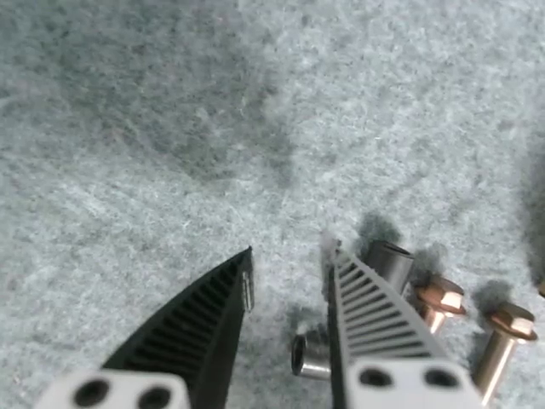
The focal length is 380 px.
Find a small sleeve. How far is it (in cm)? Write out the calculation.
Pixel: (308, 356)
Edges: (311, 330), (311, 377)
Apparent span = 377 - 330 = 47 px
Real span: about 1.8 cm
Distance from the camera = focal length * real span / apparent span = 380 * 1.8 / 47 = 14.6 cm
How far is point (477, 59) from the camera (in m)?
0.147
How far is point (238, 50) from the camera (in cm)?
14.0
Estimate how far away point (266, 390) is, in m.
0.165
